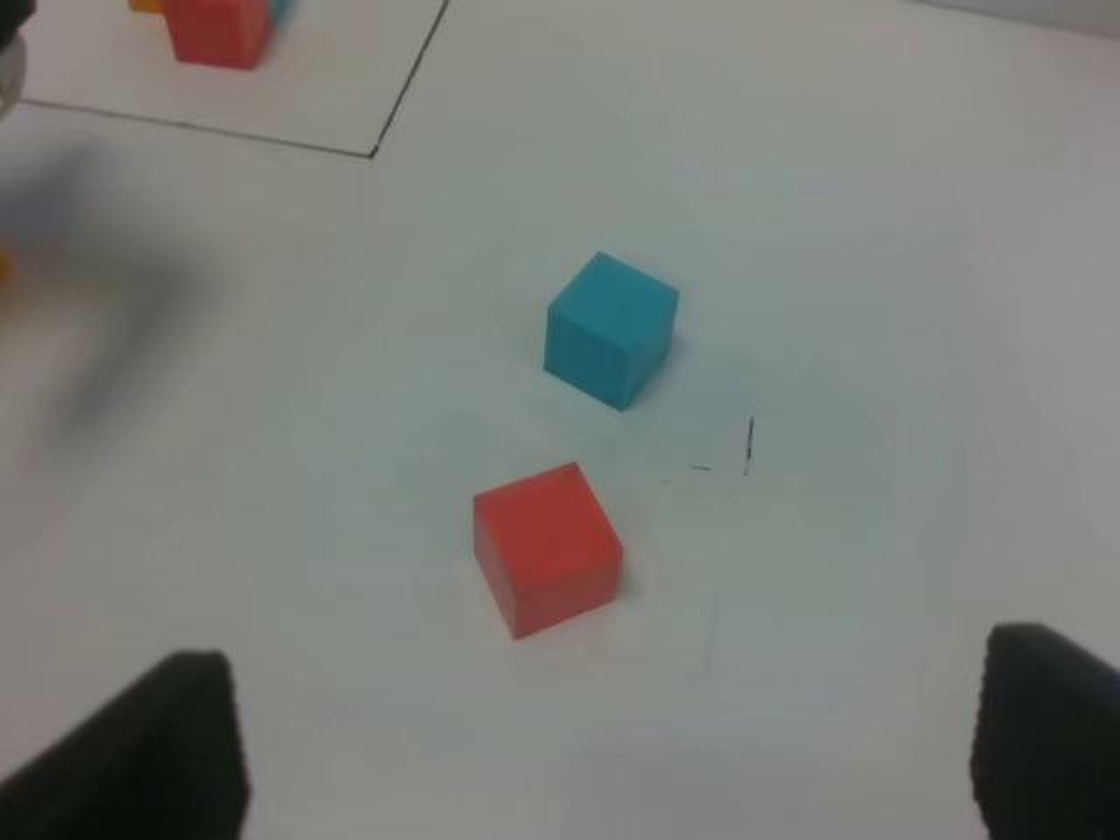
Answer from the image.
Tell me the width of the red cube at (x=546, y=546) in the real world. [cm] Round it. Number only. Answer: 5
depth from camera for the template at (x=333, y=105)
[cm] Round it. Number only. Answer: 54
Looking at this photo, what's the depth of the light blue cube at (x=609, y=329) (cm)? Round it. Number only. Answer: 41
